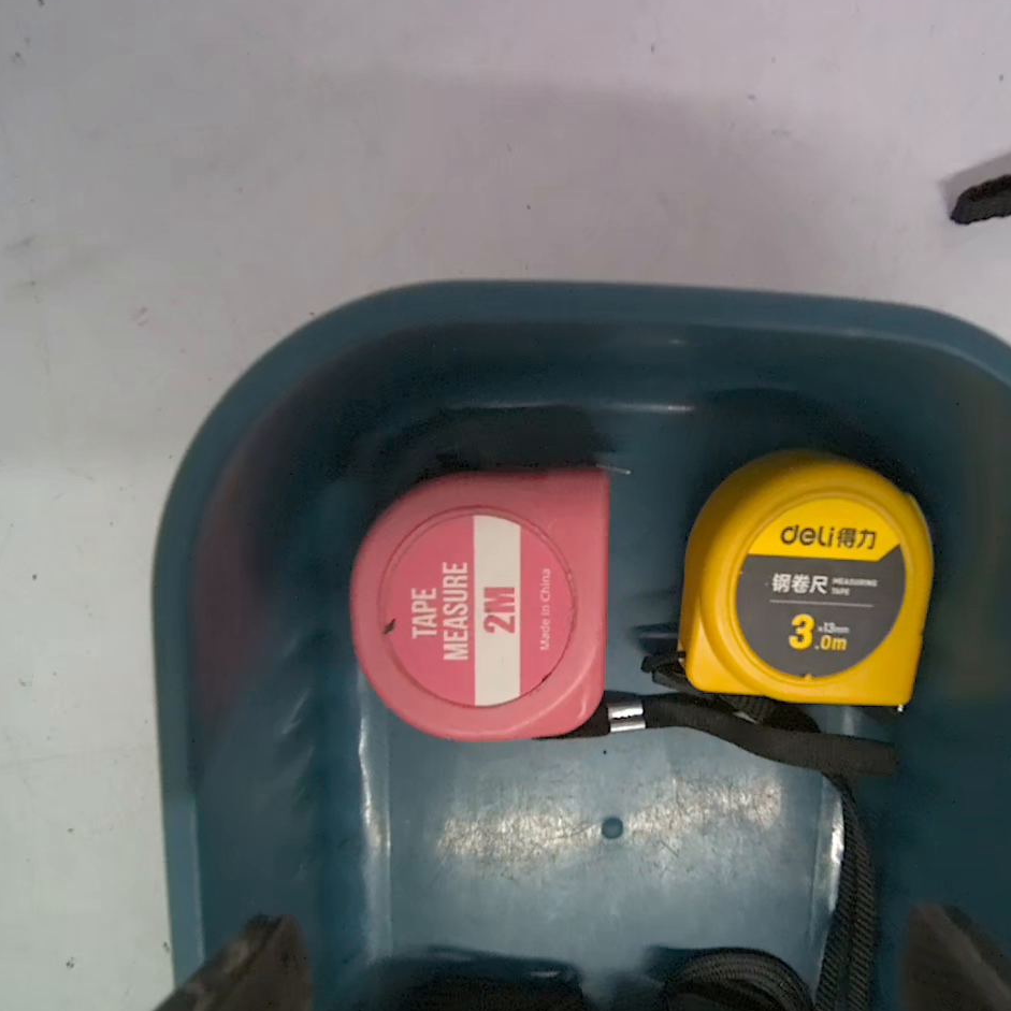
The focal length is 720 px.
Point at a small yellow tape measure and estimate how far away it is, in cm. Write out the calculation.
Location: (809, 557)
Endpoints: (793, 702), (822, 454)
Apparent size = √((822 - 793)² + (702 - 454)²) = 250 px
Physical size ≈ 5.2 cm
Depth = focal length × physical size / apparent size = 720 × 5.2 / 250 = 15.0 cm
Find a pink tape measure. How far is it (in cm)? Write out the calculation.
Location: (479, 561)
Endpoints: (479, 473), (479, 741)
Apparent size = 741 - 473 = 268 px
Physical size ≈ 5.6 cm
Depth = focal length × physical size / apparent size = 720 × 5.6 / 268 = 15.0 cm
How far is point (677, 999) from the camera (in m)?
0.19
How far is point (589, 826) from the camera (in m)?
0.19
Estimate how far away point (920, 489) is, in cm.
16.5
